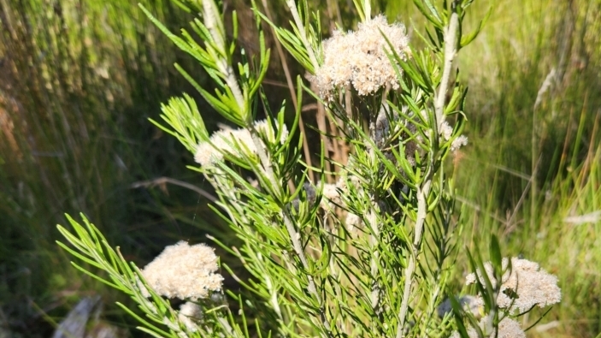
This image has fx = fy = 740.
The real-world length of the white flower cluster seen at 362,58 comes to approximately 7 centimeters.
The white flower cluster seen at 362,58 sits 49 centimeters from the camera.
